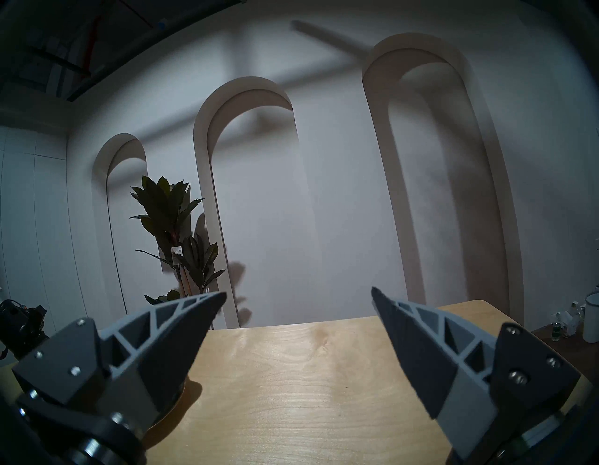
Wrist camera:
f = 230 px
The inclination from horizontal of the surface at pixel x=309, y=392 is 0 deg.
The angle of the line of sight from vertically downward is 90 deg.
